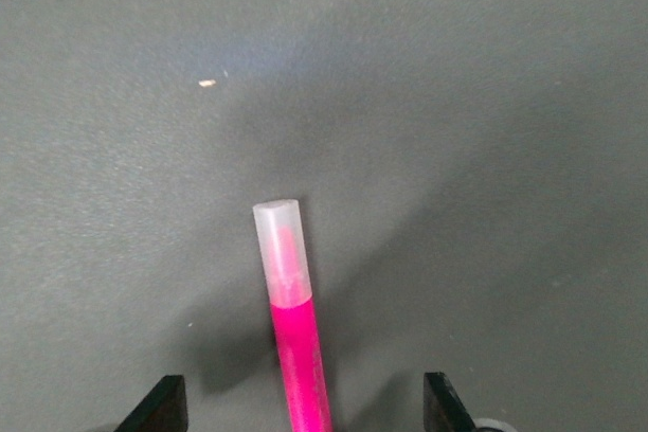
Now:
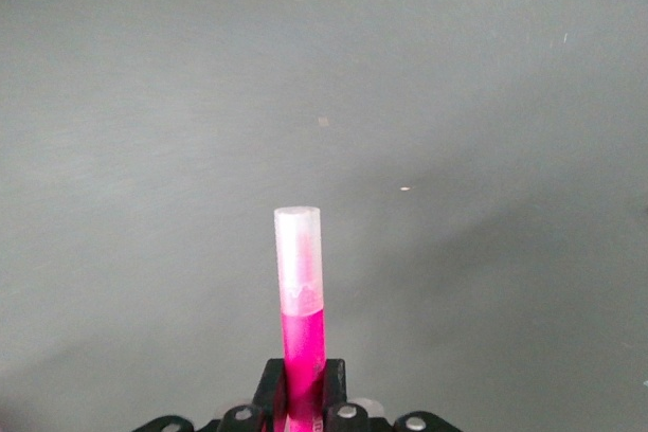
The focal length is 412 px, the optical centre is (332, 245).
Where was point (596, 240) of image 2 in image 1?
[636, 95]
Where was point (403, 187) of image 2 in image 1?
[209, 85]
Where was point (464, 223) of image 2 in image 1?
[361, 129]
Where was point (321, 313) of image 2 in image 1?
moved
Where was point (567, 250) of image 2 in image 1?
[581, 130]
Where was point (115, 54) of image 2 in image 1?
out of view
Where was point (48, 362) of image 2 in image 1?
out of view
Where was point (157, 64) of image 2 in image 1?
out of view
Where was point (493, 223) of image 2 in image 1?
[421, 113]
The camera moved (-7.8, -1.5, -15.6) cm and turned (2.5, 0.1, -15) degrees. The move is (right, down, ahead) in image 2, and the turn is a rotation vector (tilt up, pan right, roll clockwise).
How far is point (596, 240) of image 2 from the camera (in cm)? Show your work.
In image 1: (636, 95)
Lens distortion: small
Corrected for the turn = (636, 95) rotated by (-2.5, -0.1, 15) degrees = (658, 197)
Disparity in x = 658 - 596 = 62 px
Pixels from centre = 658 - 332 = 326 px
Depth = (focal length × move right - pixels from centre × move ahead) / disparity = (412 × (-7.8) - 326 × (-15.6)) / 62 = (-3213.6 - (-5085.6)) / 62 = 1872 / 62 = 30.2 cm
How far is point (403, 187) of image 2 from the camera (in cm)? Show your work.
In image 1: (209, 85)
Lens distortion: small
Corrected for the turn = (209, 85) rotated by (-2.5, -0.1, 15) degrees = (253, 79)
Disparity in x = 253 - 403 = -150 px
Pixels from centre = 253 - 332 = -79 px
Depth = (focal length × move right - pixels from centre × move ahead) / disparity = (412 × (-7.8) - (-79) × (-15.6)) / (-150) = (-3213.6 - 1232.4) / (-150) = -4446 / (-150) = 29.6 cm
